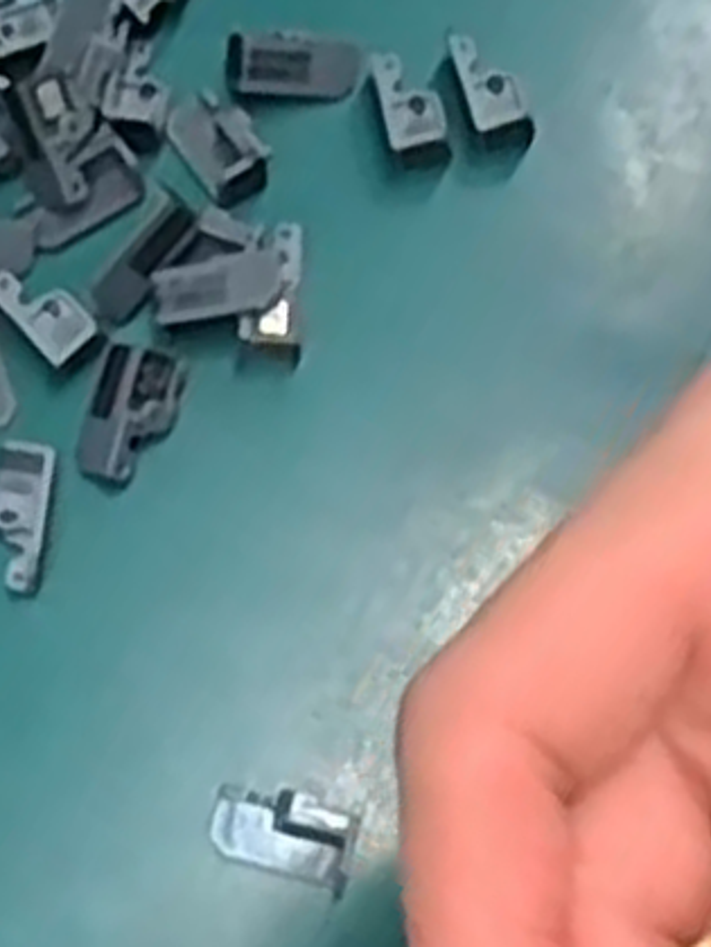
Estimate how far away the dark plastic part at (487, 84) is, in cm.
28.8
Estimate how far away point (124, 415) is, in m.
0.267
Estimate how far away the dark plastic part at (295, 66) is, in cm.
29.1
